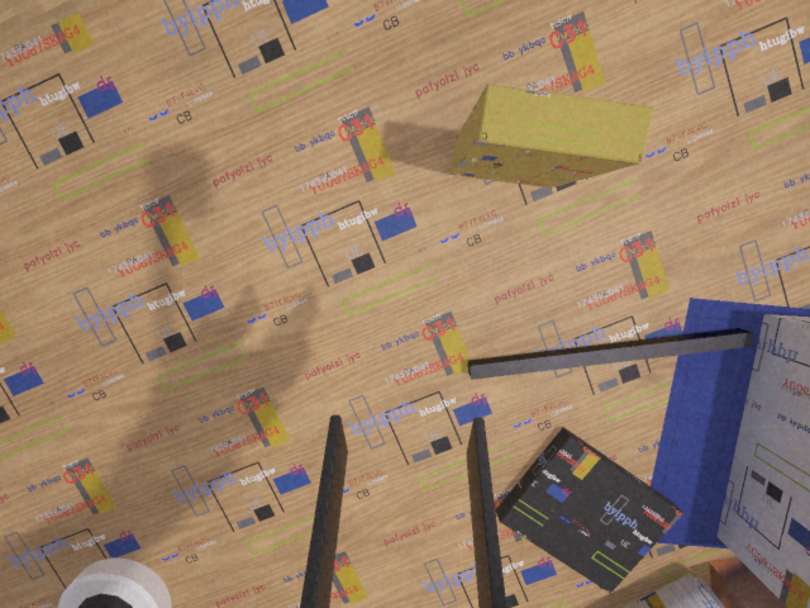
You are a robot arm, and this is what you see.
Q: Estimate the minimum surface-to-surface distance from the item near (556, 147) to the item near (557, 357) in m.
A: 0.13
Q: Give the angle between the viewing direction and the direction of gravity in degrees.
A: 10
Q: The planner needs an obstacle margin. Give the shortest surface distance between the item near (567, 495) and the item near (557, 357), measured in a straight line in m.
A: 0.06
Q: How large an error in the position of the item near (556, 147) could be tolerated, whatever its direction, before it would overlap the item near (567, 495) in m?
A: 0.20
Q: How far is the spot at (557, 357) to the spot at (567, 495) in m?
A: 0.12
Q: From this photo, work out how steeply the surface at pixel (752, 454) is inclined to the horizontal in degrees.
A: 90
